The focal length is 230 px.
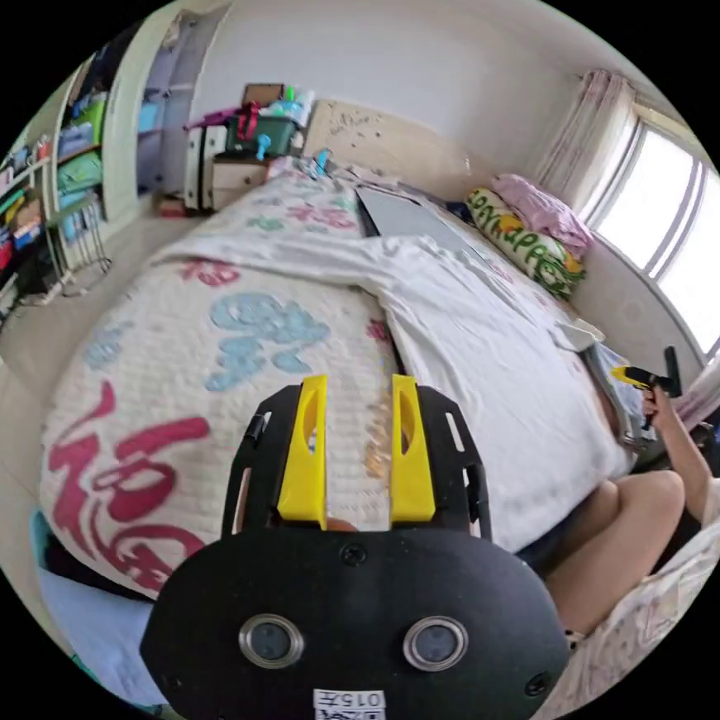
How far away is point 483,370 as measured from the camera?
37.7 centimetres

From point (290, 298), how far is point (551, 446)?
21.20 inches

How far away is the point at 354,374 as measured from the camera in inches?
12.28

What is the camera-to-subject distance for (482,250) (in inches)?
45.07

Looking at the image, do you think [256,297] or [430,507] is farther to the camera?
[256,297]

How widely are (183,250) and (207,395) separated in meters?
0.351

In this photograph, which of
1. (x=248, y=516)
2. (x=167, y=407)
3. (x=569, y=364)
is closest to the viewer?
(x=248, y=516)

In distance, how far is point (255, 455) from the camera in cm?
7.5

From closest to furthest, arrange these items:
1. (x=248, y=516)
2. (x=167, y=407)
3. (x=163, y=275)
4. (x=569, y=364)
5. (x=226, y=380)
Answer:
(x=248, y=516) → (x=167, y=407) → (x=226, y=380) → (x=163, y=275) → (x=569, y=364)

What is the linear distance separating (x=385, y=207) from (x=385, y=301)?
87.6 centimetres

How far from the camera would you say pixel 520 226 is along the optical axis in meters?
1.273

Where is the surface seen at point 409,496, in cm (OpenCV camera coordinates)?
(1.5, 4.1, 6.2)

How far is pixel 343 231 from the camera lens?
2.159ft

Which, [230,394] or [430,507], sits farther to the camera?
[230,394]

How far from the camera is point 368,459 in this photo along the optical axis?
0.784ft

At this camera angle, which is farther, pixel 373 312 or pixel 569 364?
pixel 569 364

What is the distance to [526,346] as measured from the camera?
0.491m

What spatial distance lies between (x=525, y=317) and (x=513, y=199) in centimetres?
150.2

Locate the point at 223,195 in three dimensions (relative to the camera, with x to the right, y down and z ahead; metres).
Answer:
(-1.101, -1.349, 1.425)

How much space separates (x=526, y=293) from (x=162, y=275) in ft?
4.317

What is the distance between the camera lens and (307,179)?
118.0 centimetres

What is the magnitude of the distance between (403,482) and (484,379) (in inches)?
14.13

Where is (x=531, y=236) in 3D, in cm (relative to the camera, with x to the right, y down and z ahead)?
(115.5, -85.9, 119.7)
